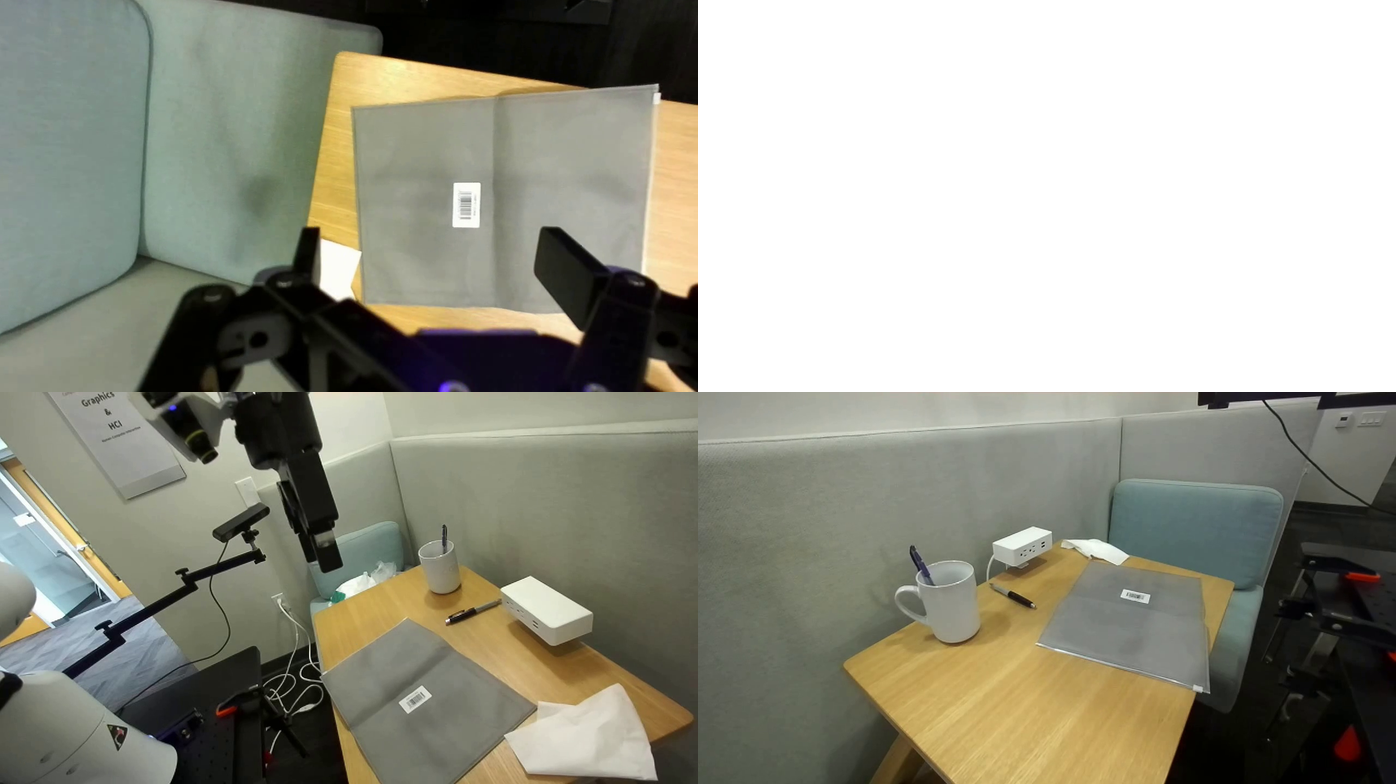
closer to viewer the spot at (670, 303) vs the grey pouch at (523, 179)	The spot at (670, 303)
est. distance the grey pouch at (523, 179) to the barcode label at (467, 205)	7.3 cm
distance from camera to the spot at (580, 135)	46.2 cm
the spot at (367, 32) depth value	79.5 cm
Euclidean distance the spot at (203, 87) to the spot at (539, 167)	68.2 cm
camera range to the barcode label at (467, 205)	49.7 cm
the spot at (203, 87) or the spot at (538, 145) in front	The spot at (538, 145)
